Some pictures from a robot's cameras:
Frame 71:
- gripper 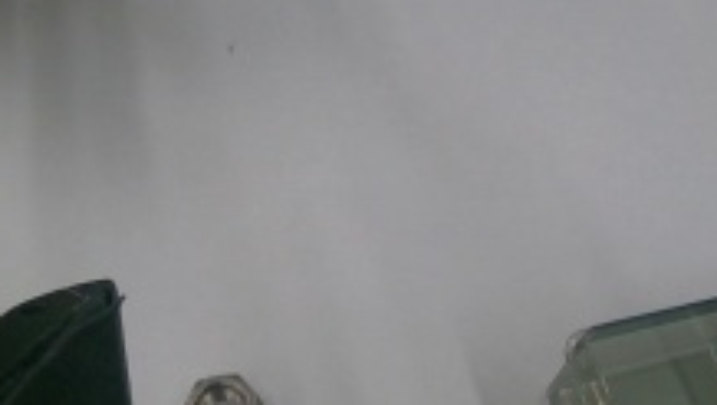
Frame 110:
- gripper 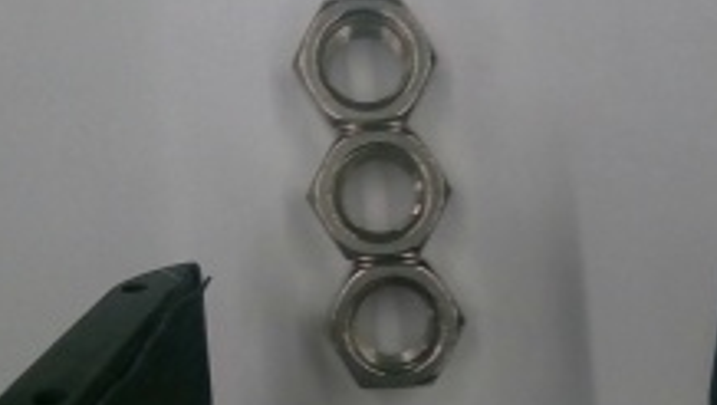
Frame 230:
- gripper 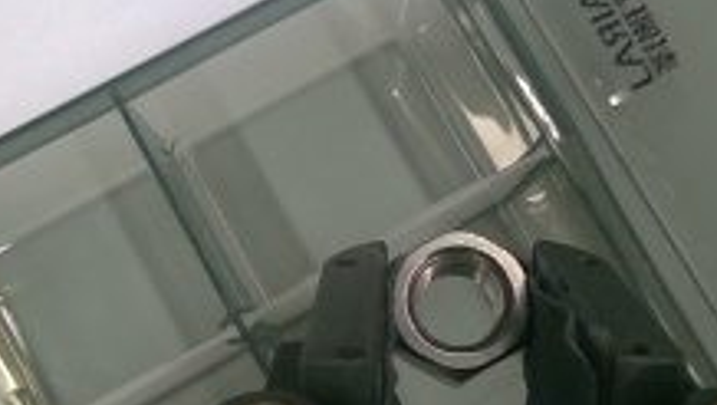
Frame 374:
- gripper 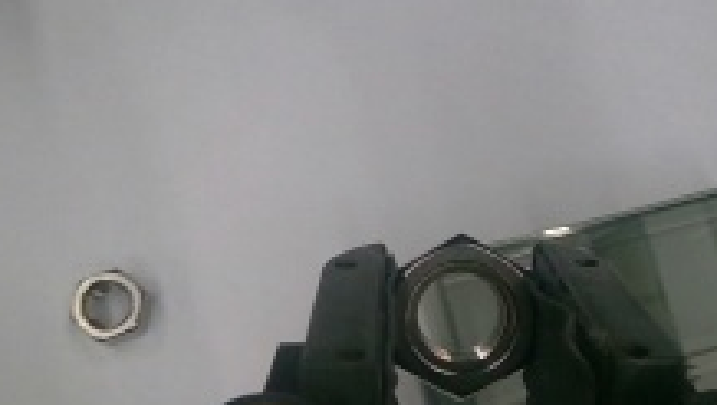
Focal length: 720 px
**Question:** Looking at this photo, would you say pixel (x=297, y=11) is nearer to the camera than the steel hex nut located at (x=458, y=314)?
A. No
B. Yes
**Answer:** A. No

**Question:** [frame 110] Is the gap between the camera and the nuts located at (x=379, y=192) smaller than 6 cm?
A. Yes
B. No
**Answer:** B. No

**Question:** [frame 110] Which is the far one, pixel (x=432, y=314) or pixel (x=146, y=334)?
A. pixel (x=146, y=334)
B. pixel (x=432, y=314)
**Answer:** B. pixel (x=432, y=314)

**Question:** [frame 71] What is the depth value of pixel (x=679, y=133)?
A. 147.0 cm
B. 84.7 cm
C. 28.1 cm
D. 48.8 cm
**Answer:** C. 28.1 cm

